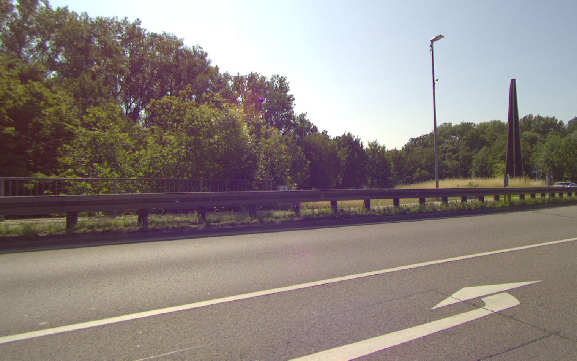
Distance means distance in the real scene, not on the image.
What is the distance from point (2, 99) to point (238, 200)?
9.83 meters

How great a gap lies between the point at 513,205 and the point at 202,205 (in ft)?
44.3

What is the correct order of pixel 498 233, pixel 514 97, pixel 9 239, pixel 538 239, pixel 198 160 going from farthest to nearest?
pixel 514 97
pixel 198 160
pixel 498 233
pixel 538 239
pixel 9 239

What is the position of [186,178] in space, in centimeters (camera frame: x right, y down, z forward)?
(-320, -7, 1175)

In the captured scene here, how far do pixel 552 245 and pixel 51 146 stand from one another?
1930 cm

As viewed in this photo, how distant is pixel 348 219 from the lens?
1019 cm

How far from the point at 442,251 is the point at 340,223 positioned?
328cm

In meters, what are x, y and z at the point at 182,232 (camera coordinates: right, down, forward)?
(-2.22, 1.03, 7.80)

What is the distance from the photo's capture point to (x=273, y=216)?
9.53 meters

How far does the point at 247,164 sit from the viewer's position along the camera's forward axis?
12.6 m

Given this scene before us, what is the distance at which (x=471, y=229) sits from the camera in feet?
32.2

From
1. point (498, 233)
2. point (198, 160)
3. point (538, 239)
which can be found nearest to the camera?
point (538, 239)

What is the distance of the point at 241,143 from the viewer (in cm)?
1292

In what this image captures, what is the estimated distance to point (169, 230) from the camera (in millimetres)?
7713

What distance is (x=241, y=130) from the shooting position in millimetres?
12645

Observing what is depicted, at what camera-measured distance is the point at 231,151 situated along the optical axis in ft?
41.7

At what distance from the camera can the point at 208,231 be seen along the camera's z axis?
8.12 meters

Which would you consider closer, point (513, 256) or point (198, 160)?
point (513, 256)

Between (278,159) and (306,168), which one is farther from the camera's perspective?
(306,168)

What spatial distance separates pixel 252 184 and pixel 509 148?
39991 mm

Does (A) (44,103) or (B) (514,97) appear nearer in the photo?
(A) (44,103)

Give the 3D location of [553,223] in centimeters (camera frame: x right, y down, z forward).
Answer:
(818, 126, 1166)

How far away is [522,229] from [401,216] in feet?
10.4
